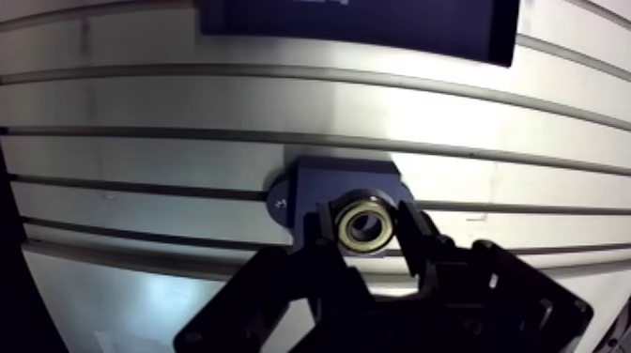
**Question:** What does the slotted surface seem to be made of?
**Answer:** Silvery metal

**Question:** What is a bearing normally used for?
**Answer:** It lets a shaft or other part rotate smoothly with little friction.

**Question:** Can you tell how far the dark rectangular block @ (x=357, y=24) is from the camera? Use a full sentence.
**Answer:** From where the picture was taken, the dark rectangular block @ (x=357, y=24) is about 22.5 centimetres away.

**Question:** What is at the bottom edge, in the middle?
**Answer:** A black robotic gripper

